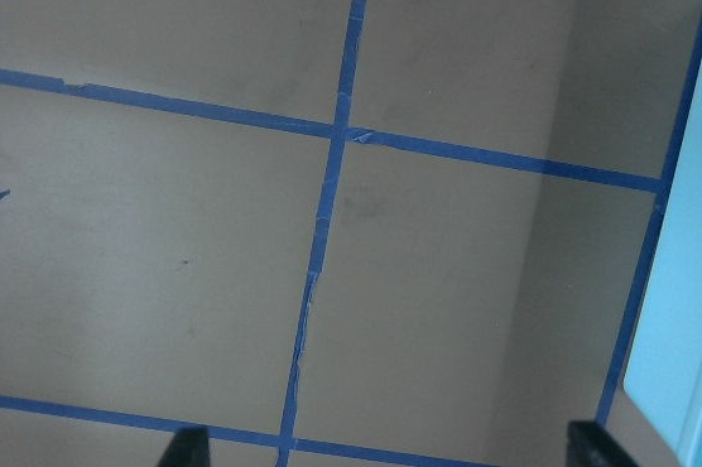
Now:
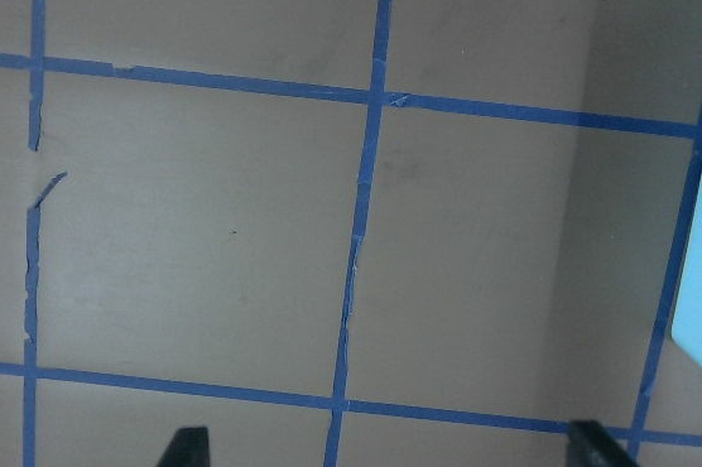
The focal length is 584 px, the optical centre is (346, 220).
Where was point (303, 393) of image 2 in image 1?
[250, 429]
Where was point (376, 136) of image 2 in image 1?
[338, 172]
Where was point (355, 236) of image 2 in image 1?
[311, 272]
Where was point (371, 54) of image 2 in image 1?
[337, 88]
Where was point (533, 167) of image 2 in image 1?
[495, 212]
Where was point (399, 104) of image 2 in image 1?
[363, 140]
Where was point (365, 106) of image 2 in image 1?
[328, 140]
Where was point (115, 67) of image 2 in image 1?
[66, 83]
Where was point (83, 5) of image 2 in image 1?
[35, 17]
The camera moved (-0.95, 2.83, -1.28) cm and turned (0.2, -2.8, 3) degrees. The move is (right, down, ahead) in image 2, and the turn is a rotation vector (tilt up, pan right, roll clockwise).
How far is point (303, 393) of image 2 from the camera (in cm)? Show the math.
Same point in image 1: (250, 429)
Lens distortion: small
Without the rotation = (250, 429) rotated by (-0.2, 2.8, -3) degrees = (290, 434)
Disparity in y = 434 - 393 = 41 px
Pixels from centre = 434 - 220 = 214 px
Depth = (focal length * move down - pixels from centre * move ahead) / disparity = (584 * 2.83 - 214 * (-1.28)) / 41 = (1652.72 - (-273.92)) / 41 = 1926.64 / 41 = 47.0 cm
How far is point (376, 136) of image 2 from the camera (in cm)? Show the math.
Same point in image 1: (338, 172)
Lens distortion: small
Without the rotation = (338, 172) rotated by (-0.2, 2.8, -3) degrees = (364, 174)
Disparity in y = 174 - 136 = 38 px
Pixels from centre = 174 - 220 = -46 px
Depth = (focal length * move down - pixels from centre * move ahead) / disparity = (584 * 2.83 - (-46) * (-1.28)) / 38 = (1652.72 - 58.88) / 38 = 1593.84 / 38 = 41.9 cm
